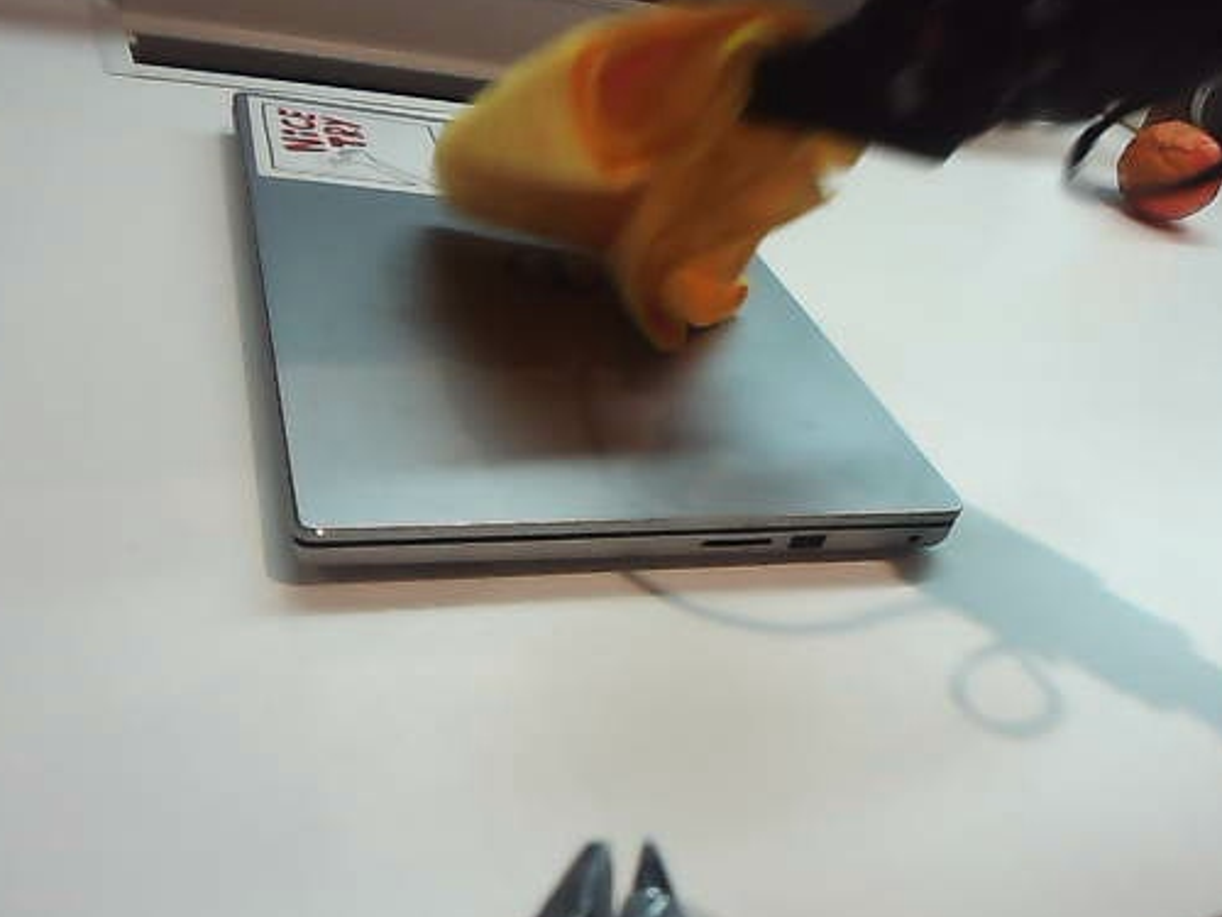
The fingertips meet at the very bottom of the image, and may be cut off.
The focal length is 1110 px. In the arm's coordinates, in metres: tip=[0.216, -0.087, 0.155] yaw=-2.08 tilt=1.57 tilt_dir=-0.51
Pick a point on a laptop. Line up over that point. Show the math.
Laptop: at (477, 409)
Spot straight below the gripper: below the image
Gap right in the image ≈ -0.052 m
Gap up in the image ≈ 0.259 m
Image right, in the arm's axes = (cos(yaw), sin(yaw)) = (cos(-2.08), sin(-2.08)) = (-0.487, -0.873)
Image up, in the arm's axes = (-sin(yaw), cos(yaw)) = (0.873, -0.487)
Move = gap right * image right + gap up * image up = -0.052 * (-0.487, -0.873) + 0.259 * (0.873, -0.487) = (0.251, -0.081) m
Target = tip + move = (0.216, -0.087) + (0.251, -0.081) = (0.467, -0.168) m
Length of the move = sqrt(0.251^2 + (-0.081)^2) = 0.264 m
Lined up before the move (within 0.02 m)? 0.264 >= 0.02, so no
